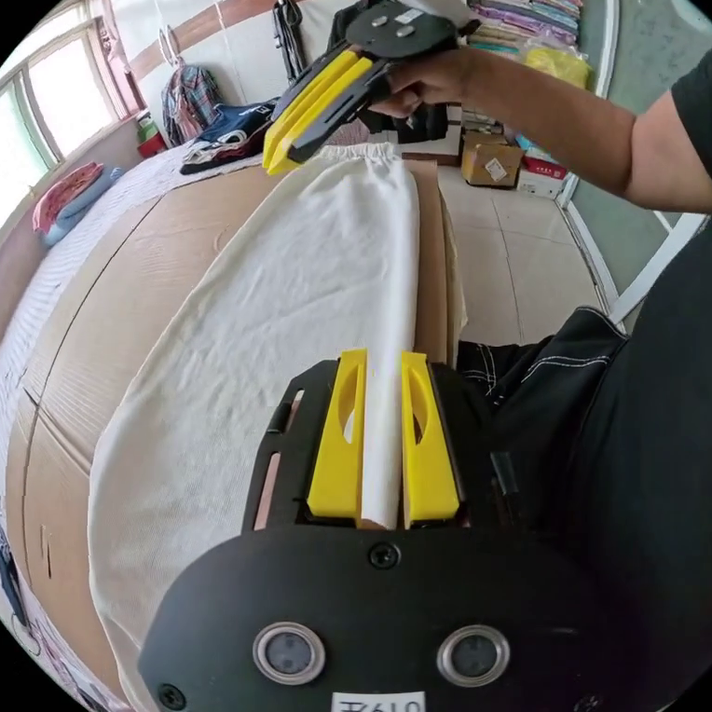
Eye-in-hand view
**Question:** How much farther from the camera is the spot at pixel column 344, row 188 than the spot at pixel column 418, row 223? Use inches. Answer in JSON.
**Answer:** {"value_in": 2.6}

**Question:** Is it more than 6in from the camera to the spot at pixel column 333, row 313? Answer in JSON.
**Answer:** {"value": true}

**Question:** How far from the camera would you say the spot at pixel column 156, row 370 is? Use inches. Answer in JSON.
**Answer:** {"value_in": 13.6}

**Question:** I need to know which of the spot at pixel column 227, row 353 and the spot at pixel column 198, row 522 is farther from the camera. Answer in JSON.
**Answer:** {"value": "spot at pixel column 227, row 353"}

**Question:** How far is the spot at pixel column 304, row 306 from where the picture was taken? Use inches. Answer in JSON.
**Answer:** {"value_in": 14.3}

